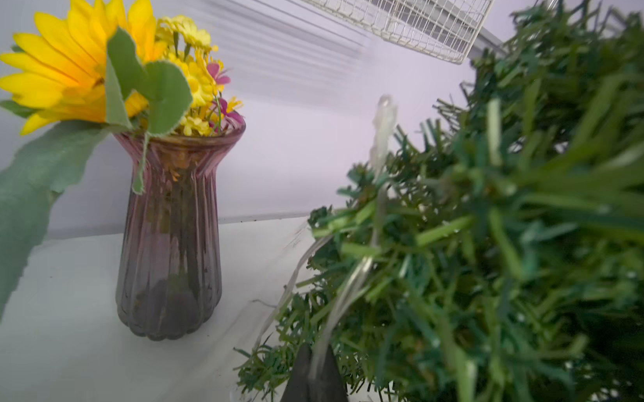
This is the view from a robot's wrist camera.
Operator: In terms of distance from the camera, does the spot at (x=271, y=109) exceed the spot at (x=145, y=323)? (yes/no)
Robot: yes
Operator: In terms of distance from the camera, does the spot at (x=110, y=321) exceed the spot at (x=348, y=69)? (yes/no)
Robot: no
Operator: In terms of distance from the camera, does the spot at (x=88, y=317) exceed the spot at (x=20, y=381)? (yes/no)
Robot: yes
